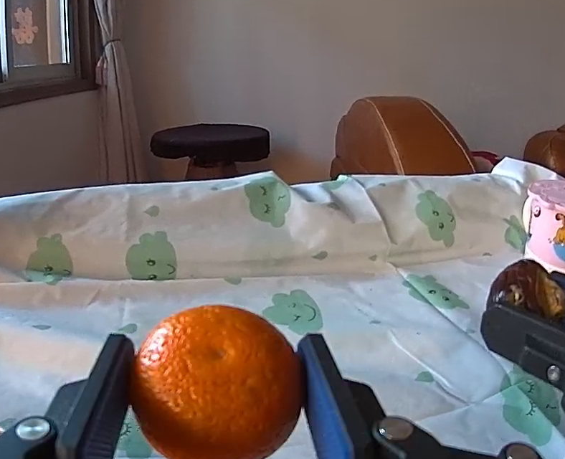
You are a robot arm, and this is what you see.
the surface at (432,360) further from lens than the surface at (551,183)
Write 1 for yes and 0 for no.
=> 0
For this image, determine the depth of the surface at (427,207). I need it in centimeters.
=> Approximately 44.3 cm.
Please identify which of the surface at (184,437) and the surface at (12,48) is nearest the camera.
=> The surface at (184,437).
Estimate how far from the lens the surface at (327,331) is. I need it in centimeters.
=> Approximately 30.3 cm.
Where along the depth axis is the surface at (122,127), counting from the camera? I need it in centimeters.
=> Approximately 217.0 cm.
